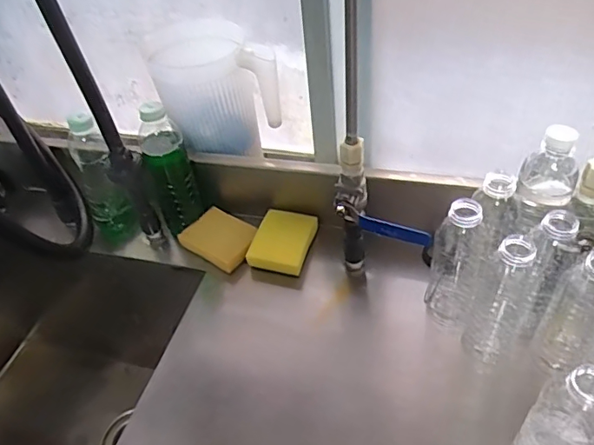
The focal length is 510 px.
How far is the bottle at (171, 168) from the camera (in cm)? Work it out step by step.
Opposite edges: (146, 101), (186, 228)
Physical span ~ 19.1 cm
Span in pixels = sqrt((186 - 146)**2 + (228 - 101)**2) = 133 px
Distance = focal length * physical span / span in pixels = 510 * 19.1 / 133 = 73.2 cm
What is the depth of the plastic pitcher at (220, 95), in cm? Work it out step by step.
Opposite edges: (151, 78), (278, 79)
Physical span ~ 18.8 cm
Span in pixels = sqrt((278 - 151)**2 + (79 - 78)**2) = 127 px
Distance = focal length * physical span / span in pixels = 510 * 18.8 / 127 = 75.5 cm
